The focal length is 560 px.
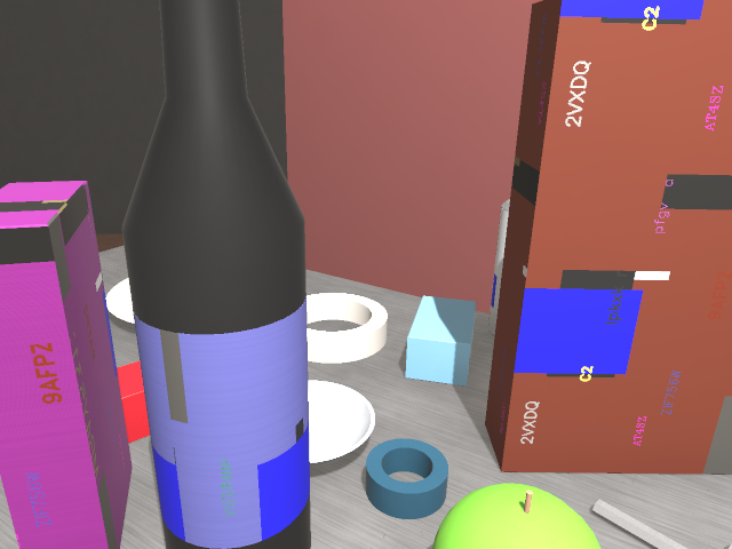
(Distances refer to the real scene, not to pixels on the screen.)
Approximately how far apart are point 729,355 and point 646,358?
0.050m

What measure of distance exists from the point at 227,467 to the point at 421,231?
0.775 meters

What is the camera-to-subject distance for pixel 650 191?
0.304 m

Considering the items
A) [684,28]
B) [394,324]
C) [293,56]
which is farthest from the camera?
[293,56]

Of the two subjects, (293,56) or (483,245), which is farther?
(293,56)

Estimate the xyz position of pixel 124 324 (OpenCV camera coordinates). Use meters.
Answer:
(-0.244, 0.050, 0.565)

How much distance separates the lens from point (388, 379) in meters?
0.477

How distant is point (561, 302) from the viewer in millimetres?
327

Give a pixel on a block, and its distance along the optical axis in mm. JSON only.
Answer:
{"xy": [440, 341], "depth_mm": 459}

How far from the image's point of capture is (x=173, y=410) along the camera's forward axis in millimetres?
236

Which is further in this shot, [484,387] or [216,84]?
[484,387]

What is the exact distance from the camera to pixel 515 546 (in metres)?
0.227

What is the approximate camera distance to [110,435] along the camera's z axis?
305mm

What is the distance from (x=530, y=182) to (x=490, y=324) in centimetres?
25.9

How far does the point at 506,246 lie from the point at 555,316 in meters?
0.060

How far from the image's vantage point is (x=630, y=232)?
31.2 centimetres

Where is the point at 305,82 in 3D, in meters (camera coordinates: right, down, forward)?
(-0.109, -0.349, 1.020)

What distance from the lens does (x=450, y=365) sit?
18.27 inches
